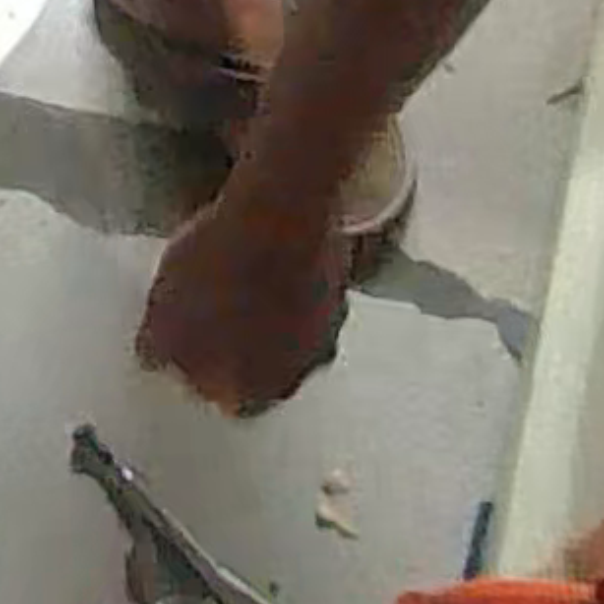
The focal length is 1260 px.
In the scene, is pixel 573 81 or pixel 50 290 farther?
pixel 573 81

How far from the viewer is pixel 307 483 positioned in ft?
2.302

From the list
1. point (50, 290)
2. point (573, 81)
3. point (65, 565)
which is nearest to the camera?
point (65, 565)

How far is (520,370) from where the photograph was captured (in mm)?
743

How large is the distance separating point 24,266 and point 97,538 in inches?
6.59

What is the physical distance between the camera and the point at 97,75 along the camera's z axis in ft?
2.592

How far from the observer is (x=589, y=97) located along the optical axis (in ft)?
2.616

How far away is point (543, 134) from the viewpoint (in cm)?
80.9

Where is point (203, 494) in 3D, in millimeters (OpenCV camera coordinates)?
(-54, 105, 688)

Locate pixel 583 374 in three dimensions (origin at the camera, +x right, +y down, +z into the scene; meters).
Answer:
(0.144, 0.037, 0.681)

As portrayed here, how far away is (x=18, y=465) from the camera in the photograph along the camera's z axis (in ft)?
2.251

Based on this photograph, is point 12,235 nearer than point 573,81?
Yes

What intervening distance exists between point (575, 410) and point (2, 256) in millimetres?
330

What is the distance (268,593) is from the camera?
0.671 metres

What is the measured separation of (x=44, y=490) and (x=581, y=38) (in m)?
0.440

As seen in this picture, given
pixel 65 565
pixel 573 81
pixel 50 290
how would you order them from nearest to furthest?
pixel 65 565 → pixel 50 290 → pixel 573 81

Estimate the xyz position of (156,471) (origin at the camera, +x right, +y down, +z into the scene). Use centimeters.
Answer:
(-8.0, 9.3, 69.0)

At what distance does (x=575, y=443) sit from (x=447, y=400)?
10.6 centimetres

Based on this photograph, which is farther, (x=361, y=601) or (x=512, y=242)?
(x=512, y=242)

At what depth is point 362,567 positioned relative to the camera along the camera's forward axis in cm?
68.5

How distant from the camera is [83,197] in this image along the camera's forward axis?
76.5cm

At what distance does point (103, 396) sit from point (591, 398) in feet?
0.850

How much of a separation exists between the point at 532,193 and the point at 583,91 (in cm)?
7.7
